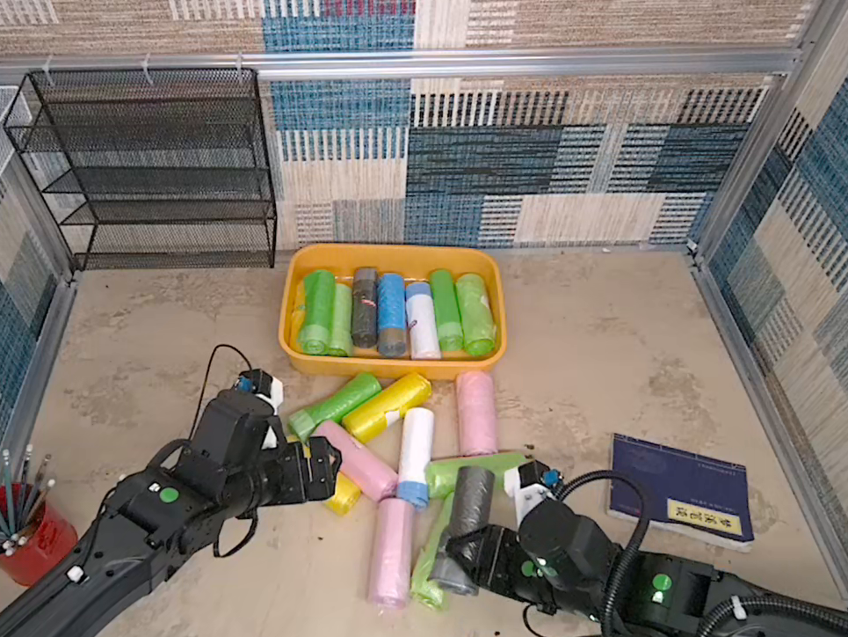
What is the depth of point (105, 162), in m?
1.104
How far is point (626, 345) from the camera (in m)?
1.109
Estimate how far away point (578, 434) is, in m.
1.000
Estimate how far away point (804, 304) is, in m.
0.998
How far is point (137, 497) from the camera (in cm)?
55.8
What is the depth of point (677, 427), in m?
1.003
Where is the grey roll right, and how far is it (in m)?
(473, 503), 0.813 m
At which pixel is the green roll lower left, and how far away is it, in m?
(344, 313), 1.087 m
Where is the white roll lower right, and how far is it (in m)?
(419, 309), 1.091 m
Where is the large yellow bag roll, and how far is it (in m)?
(296, 311), 1.093 m
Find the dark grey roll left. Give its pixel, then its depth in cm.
(366, 282), 113.1 cm
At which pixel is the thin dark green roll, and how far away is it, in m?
(445, 292), 1.131 m
